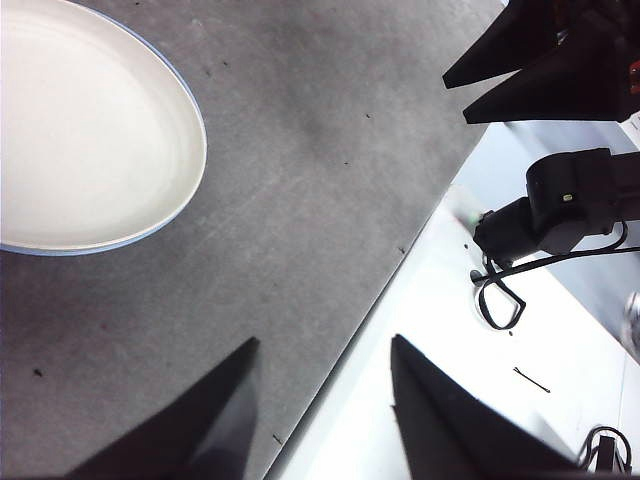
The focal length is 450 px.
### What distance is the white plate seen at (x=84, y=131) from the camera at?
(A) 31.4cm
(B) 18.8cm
A

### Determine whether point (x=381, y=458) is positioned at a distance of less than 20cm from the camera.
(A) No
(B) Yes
A

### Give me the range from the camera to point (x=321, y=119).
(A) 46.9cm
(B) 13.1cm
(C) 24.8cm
A

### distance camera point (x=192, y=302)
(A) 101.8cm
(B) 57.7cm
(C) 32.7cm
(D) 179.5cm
C

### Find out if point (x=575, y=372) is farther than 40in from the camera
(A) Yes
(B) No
B

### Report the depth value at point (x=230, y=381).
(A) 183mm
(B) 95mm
B

